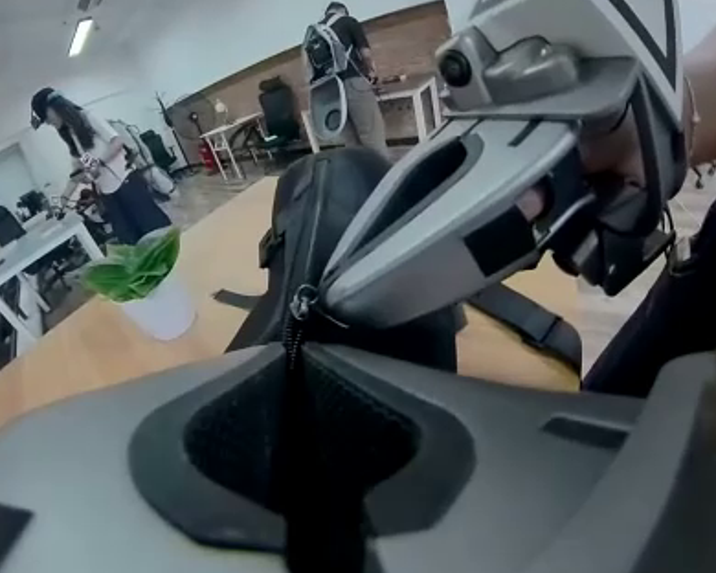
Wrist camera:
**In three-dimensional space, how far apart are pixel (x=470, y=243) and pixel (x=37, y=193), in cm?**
636.5

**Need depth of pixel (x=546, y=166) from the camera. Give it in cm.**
6.9

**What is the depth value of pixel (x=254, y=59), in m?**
2.489

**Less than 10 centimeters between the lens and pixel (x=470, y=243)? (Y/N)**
Y

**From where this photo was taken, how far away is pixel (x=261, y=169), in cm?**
329.6

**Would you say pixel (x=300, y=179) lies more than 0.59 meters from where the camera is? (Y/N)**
N

